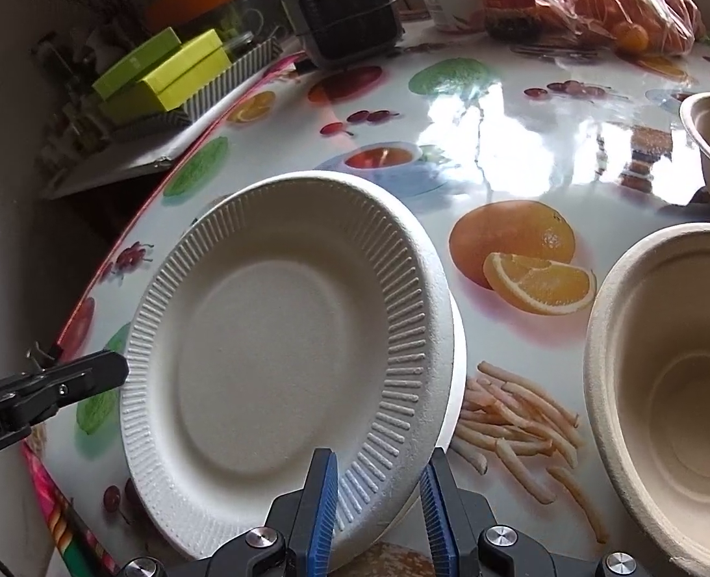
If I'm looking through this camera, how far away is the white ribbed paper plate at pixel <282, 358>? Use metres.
0.158 m
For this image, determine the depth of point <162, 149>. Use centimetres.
51.4 cm
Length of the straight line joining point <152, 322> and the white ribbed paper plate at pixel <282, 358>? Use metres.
0.084 m
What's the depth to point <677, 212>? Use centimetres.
16.9 cm
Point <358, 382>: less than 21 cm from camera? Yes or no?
Yes
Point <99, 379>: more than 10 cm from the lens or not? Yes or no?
Yes
